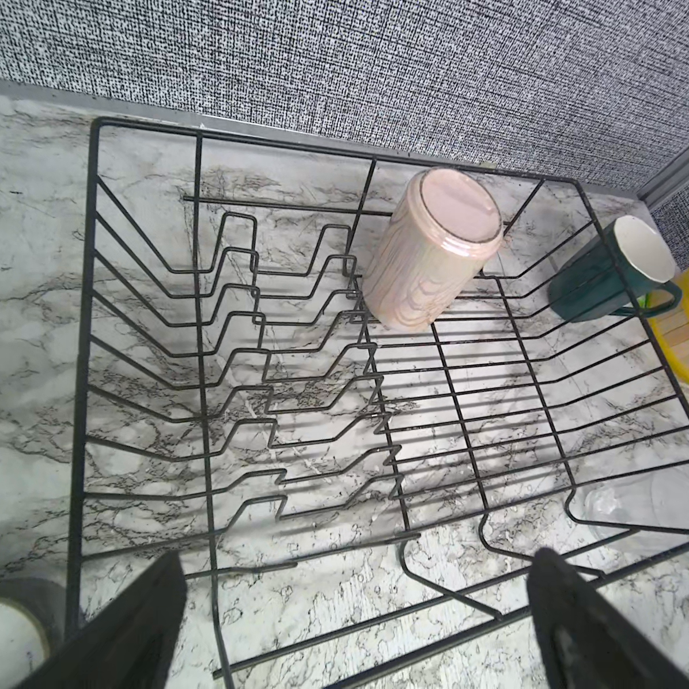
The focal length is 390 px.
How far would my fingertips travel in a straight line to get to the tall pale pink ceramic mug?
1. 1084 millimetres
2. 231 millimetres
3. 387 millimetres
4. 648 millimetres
2.
